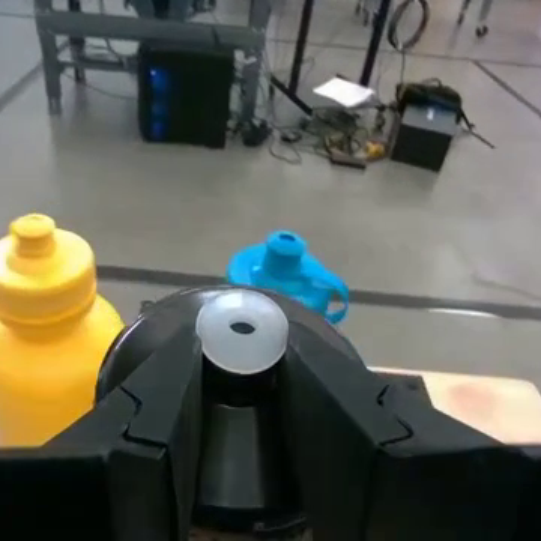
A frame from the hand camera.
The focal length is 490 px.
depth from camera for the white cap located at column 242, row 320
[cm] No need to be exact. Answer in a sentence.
Relative to the camera, the white cap located at column 242, row 320 sits at a depth of 10 cm.
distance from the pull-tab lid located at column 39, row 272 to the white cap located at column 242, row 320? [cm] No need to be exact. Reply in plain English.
Straight-line distance, the pull-tab lid located at column 39, row 272 to the white cap located at column 242, row 320: 13 cm.
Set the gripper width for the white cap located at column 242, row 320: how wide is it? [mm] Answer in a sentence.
The white cap located at column 242, row 320 measures 18 mm across.
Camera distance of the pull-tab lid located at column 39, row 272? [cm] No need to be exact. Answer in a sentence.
The distance from the camera to the pull-tab lid located at column 39, row 272 is 21 cm.
